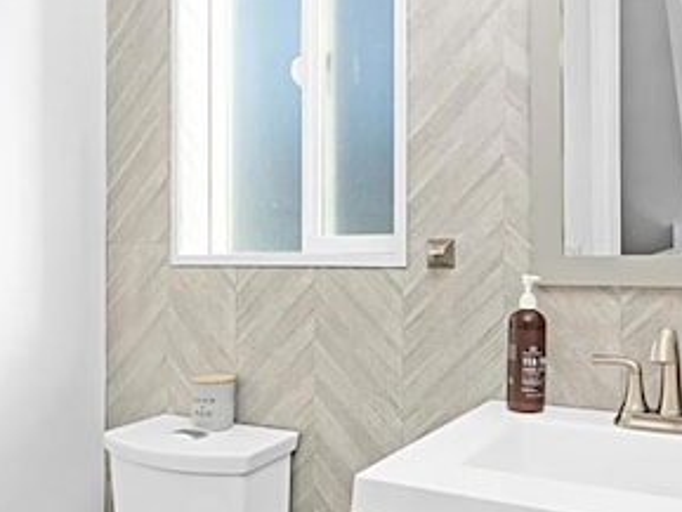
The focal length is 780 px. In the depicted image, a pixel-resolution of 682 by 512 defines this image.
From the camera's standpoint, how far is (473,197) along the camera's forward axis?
59.3 inches

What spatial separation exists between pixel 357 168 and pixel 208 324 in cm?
51

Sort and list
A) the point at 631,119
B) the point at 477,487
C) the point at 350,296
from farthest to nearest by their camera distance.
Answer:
1. the point at 350,296
2. the point at 631,119
3. the point at 477,487

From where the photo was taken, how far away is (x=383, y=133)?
176 centimetres

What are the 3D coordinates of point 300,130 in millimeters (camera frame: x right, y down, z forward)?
(-92, -297, 1899)

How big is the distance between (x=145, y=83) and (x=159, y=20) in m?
0.16

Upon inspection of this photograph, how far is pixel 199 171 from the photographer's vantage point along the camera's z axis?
6.51 feet

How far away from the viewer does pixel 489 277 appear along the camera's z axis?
1.47 metres

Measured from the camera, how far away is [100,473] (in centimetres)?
202

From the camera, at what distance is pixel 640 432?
3.95 ft

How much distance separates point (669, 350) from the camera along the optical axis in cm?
123

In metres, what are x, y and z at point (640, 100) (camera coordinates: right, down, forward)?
(0.53, -0.27, 1.36)

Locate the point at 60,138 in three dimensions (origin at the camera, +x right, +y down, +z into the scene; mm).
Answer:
(-676, -282, 1954)

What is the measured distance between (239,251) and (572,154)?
2.99ft

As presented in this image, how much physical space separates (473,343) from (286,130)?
2.49 ft

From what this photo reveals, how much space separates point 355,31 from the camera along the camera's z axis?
182 cm

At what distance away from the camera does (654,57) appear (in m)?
1.35

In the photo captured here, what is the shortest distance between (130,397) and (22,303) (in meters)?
0.35

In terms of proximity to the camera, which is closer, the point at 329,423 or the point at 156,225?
the point at 329,423

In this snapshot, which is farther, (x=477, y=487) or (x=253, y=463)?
(x=253, y=463)

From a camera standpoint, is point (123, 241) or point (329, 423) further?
point (123, 241)

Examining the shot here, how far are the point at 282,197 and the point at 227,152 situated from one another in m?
0.21

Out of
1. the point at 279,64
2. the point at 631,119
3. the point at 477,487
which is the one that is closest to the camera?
the point at 477,487
